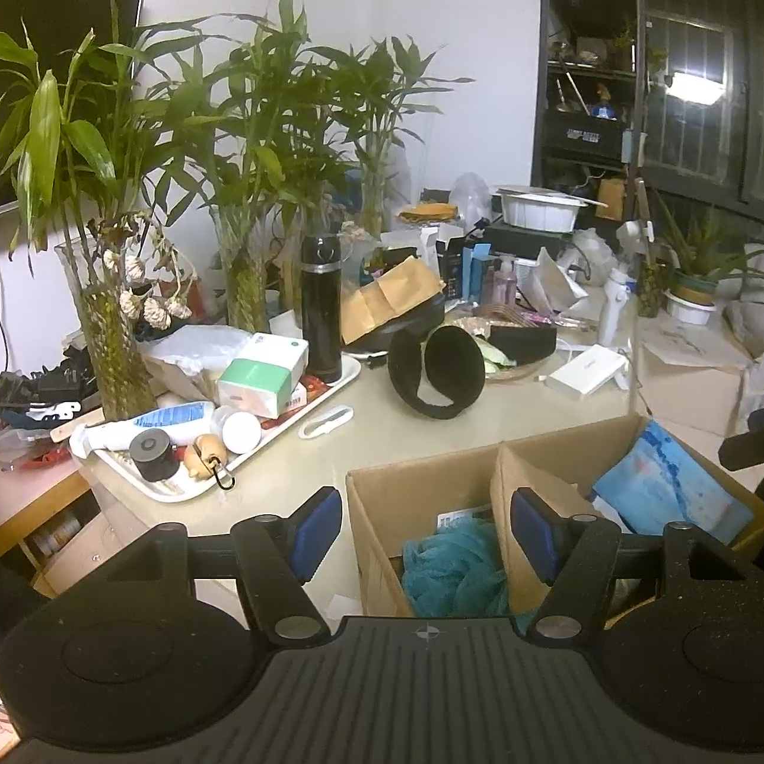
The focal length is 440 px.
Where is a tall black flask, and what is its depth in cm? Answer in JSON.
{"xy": [320, 250], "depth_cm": 62.2}
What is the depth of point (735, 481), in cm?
27.3
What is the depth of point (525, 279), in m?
1.074
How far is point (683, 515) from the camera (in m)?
0.290
